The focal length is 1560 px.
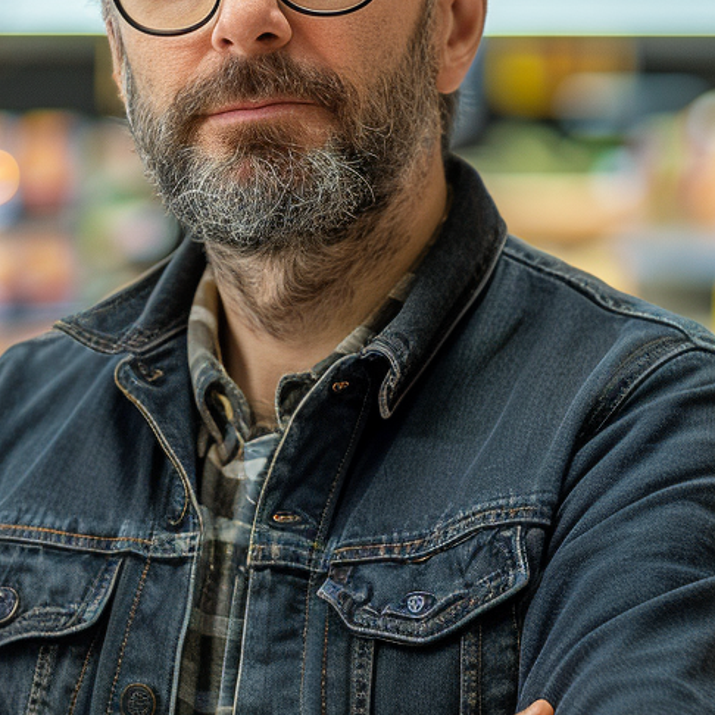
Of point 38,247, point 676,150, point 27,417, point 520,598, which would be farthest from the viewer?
point 38,247

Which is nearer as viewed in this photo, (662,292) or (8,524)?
(8,524)

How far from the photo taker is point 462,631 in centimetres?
139

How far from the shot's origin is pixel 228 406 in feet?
5.17

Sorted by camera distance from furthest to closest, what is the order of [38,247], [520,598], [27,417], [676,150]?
[38,247] → [676,150] → [27,417] → [520,598]

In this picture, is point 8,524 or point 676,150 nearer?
point 8,524

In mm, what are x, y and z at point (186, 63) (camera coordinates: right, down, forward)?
(-161, -275, 1457)

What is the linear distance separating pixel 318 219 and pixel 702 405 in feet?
1.26

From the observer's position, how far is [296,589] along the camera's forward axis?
143 cm

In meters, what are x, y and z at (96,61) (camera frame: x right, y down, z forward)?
(-1.57, -1.79, 9.35)

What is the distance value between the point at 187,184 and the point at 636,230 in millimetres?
3350

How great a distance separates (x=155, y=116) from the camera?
4.93ft

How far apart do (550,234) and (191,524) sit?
687 centimetres

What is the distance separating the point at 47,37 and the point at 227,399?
7985 mm

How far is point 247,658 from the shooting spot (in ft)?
4.67

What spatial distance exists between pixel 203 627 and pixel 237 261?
35 cm

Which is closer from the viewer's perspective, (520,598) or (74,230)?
(520,598)

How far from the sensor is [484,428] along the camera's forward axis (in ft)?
4.77

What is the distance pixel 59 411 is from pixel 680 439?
0.66 m

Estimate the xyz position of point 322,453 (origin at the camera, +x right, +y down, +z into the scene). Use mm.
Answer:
(-32, 90, 1468)

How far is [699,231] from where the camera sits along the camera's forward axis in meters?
4.29

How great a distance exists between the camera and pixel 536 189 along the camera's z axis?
8564 millimetres

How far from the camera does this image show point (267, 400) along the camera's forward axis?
1590 millimetres
